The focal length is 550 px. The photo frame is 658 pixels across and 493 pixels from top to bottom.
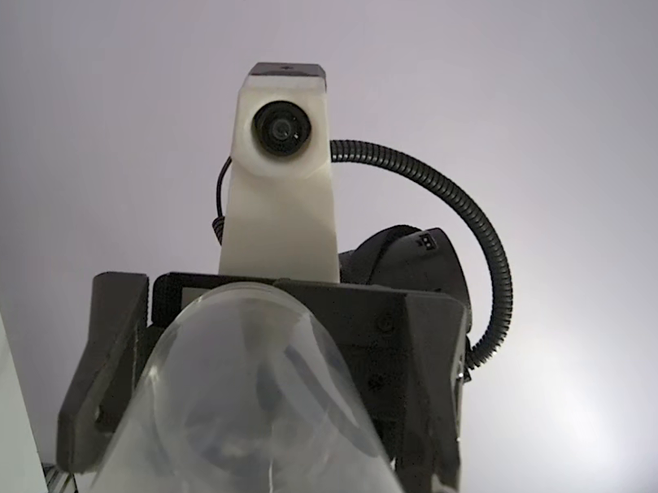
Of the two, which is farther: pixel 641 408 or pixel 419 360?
pixel 641 408

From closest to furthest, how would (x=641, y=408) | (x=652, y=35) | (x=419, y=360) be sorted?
(x=419, y=360)
(x=652, y=35)
(x=641, y=408)

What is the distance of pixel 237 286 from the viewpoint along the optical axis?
202mm

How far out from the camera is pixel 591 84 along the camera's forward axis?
76.2 centimetres

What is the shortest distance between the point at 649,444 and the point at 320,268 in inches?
33.39

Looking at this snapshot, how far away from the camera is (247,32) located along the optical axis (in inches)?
27.27

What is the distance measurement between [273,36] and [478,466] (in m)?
0.652

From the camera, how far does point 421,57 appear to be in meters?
0.728

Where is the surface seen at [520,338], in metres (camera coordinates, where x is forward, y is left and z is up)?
(0.830, -0.261, -0.119)

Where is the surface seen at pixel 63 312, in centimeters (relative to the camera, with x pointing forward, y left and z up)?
(73.9, 38.2, -8.8)

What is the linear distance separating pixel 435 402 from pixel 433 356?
0.069ft

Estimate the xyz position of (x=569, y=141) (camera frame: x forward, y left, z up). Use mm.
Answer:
(776, -311, 133)

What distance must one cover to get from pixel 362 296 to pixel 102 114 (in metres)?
0.600

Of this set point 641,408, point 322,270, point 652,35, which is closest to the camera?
point 322,270

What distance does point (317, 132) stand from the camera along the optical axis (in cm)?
20.1

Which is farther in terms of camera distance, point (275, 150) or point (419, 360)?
point (275, 150)

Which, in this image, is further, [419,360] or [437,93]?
[437,93]

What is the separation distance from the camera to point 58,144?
68.9 cm

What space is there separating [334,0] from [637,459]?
2.482 ft

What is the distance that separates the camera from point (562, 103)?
0.763 metres

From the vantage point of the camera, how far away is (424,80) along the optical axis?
735mm

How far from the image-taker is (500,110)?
755 mm
